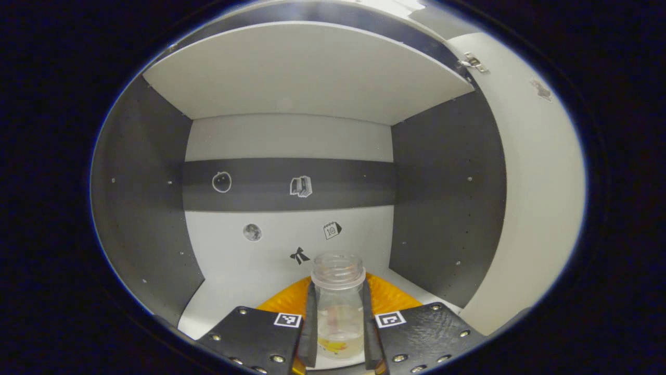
Query: which is nearer, the cabinet at pixel (447,198) or the point at (318,132)
Result: the cabinet at pixel (447,198)
Query: how far is the point at (379,140) from the point at (422,202) in real life
Use centimetres.
Result: 20.3 centimeters
Query: distance from camera to the point at (415,88)? Use centimetres.
Result: 20.8 centimeters
Query: Quick check: how far is the cabinet at pixel (447,198) from the point at (415,88)? Use centimetres.
Result: 22.6 centimeters
Query: What depth does the camera see the point at (356,239) at? Use centimetres.
Result: 37.2 centimeters
Query: In this picture, how far from the camera is the point at (447,243)? Use centimetres.
Result: 24.0 centimeters
Query: Out of the point at (379,140) and the point at (422,202), which one is the farther away?
Result: the point at (379,140)
Query: Where along the depth axis is the point at (245,291), counting from the camera? Use centimetres.
Result: 29.0 centimeters
